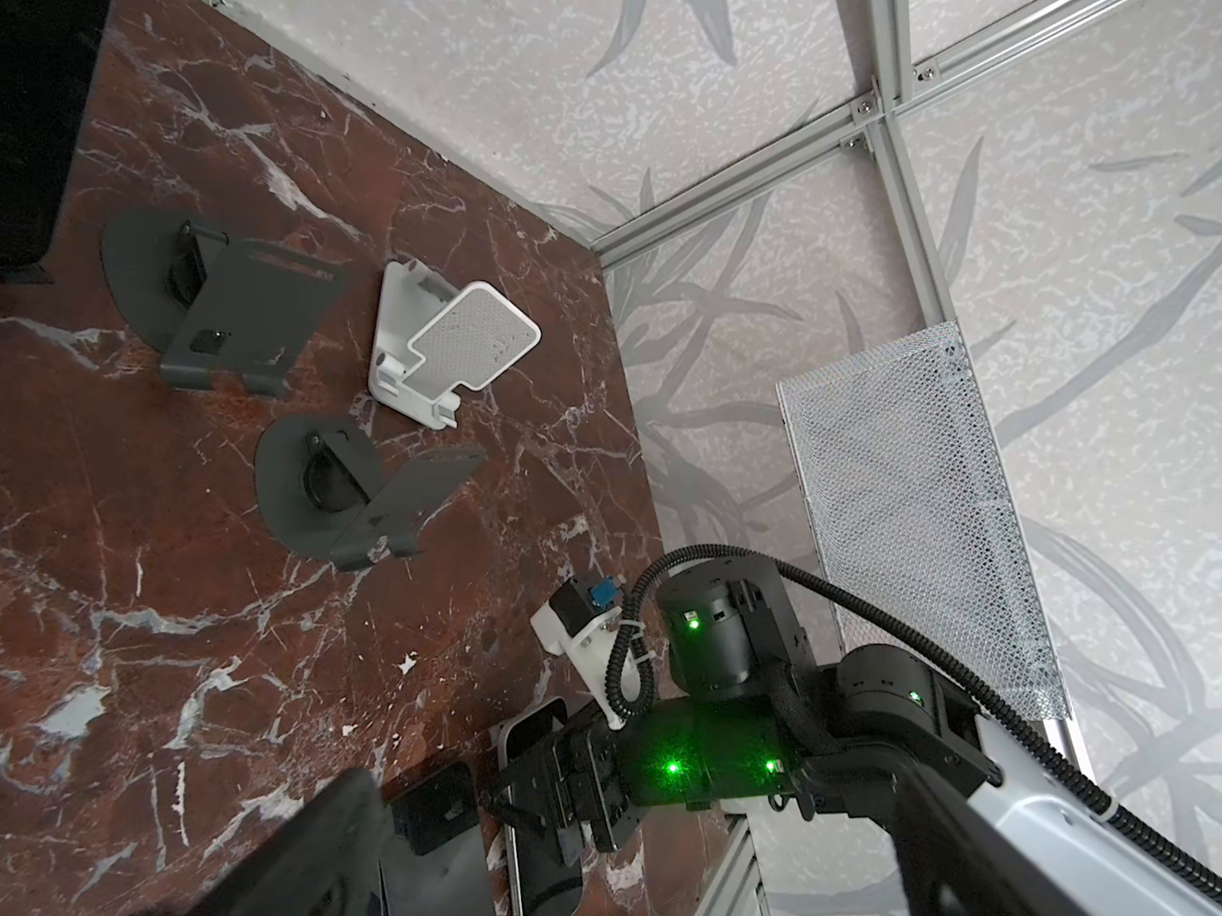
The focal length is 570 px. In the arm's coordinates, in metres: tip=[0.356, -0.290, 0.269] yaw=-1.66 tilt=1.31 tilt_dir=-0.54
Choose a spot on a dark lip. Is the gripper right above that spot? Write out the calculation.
Dark lip: pixel (20, 273)
Going straight down, the gripper lands at: (9, 855)
Offset right in the picture ≈ -0.090 m
Offset up in the picture ≈ 0.181 m
Picture right, in the arm's axes = (cos(yaw), sin(yaw)) = (cos(-1.66), sin(-1.66)) = (-0.089, -0.996)
Picture up, in the arm's axes = (-sin(yaw), cos(yaw)) = (0.996, -0.089)
Move = offset right · picture right + offset up · picture up = -0.090 · (-0.089, -0.996) + 0.181 · (0.996, -0.089) = (0.188, 0.074) m
Target = tip + move = (0.356, -0.290) + (0.188, 0.074) = (0.544, -0.216) m
Length of the move = √(0.188² + 0.074²) = 0.202 m
Lined up (within 0.02 m)? 0.202 ≥ 0.02, so no
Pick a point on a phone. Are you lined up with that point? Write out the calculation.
Phone: pixel (550, 893)
Going straight down, the gripper lands at: (9, 855)
Offset right in the picture ≈ 0.299 m
Offset up in the picture ≈ -0.012 m
Picture right, in the arm's axes = (cos(yaw), sin(yaw)) = (cos(-1.66), sin(-1.66)) = (-0.089, -0.996)
Picture up, in the arm's axes = (-sin(yaw), cos(yaw)) = (0.996, -0.089)
Move = offset right · picture right + offset up · picture up = 0.299 · (-0.089, -0.996) + (-0.012) · (0.996, -0.089) = (-0.039, -0.297) m
Target = tip + move = (0.356, -0.290) + (-0.039, -0.297) = (0.317, -0.587) m
Length of the move = √((-0.039)² + (-0.297)²) = 0.300 m
Lined up (within 0.02 m)? 0.300 ≥ 0.02, so no
